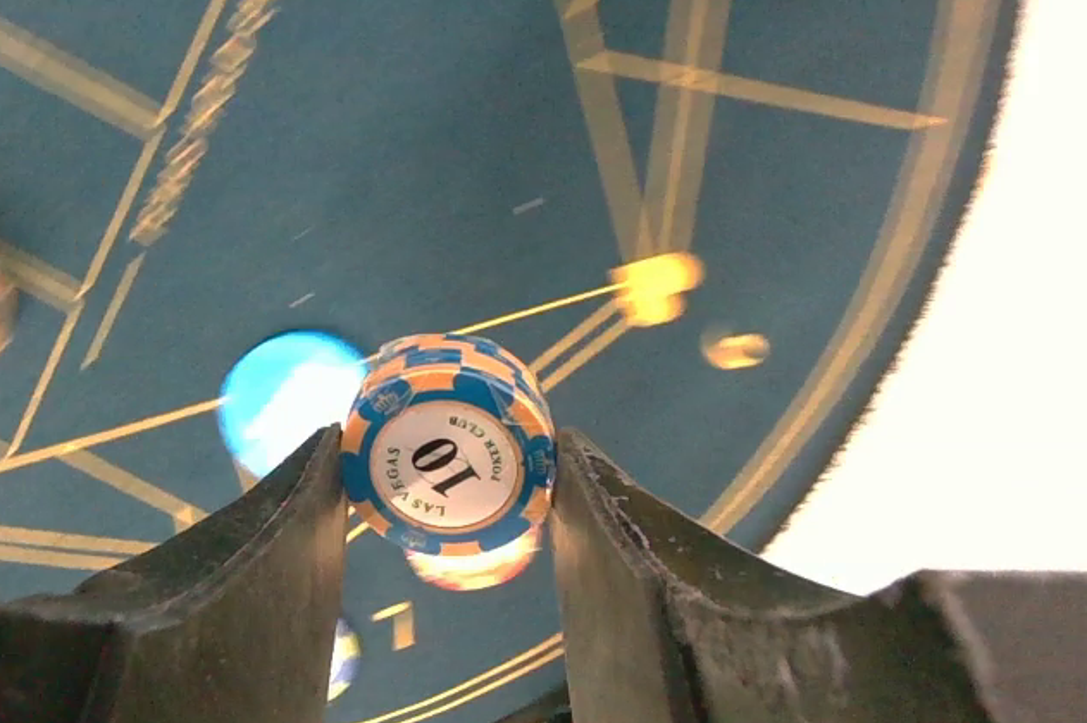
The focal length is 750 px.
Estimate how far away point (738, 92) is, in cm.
23.2
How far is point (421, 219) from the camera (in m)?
0.239
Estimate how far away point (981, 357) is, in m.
0.250
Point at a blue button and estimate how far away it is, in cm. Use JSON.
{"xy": [291, 386], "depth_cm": 24.3}
